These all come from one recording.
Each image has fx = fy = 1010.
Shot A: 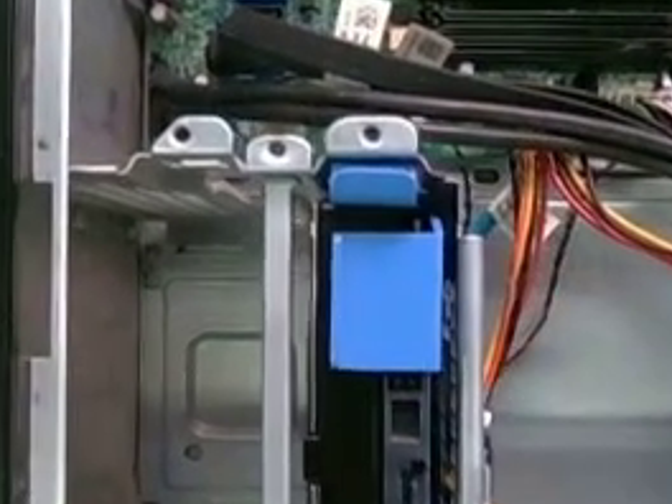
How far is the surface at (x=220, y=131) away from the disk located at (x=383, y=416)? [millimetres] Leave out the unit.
63

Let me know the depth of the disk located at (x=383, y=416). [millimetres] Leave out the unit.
196

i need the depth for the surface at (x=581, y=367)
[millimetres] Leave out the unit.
346

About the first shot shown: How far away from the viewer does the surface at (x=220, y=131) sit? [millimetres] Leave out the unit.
194

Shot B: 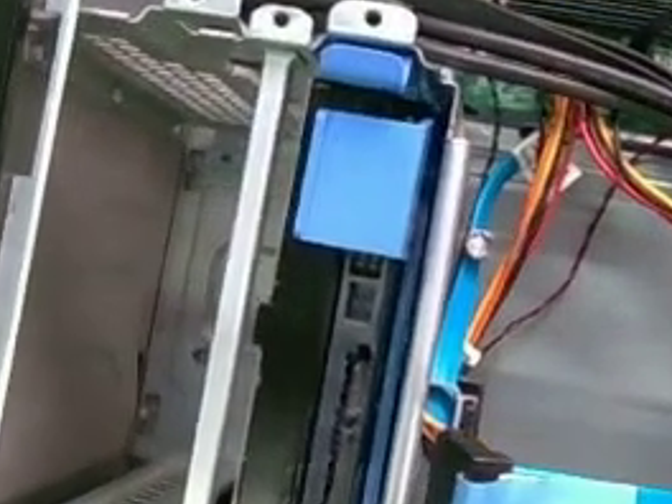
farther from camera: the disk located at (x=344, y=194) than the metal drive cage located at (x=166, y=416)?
no

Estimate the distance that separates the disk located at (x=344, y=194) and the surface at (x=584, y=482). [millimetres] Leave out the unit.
71

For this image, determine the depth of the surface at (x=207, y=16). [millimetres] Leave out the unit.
204

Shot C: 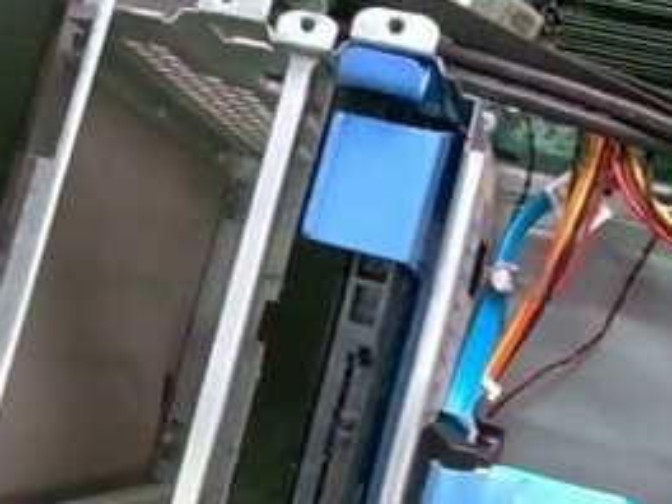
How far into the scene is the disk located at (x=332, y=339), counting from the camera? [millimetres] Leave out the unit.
199

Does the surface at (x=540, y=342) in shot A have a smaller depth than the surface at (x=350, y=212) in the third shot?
no

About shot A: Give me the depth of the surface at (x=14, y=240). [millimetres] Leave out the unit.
182

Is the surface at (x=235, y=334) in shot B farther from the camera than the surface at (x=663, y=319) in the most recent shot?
no

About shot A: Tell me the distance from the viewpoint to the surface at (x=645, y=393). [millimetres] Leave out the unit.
345

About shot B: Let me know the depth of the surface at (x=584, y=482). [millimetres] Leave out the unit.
161

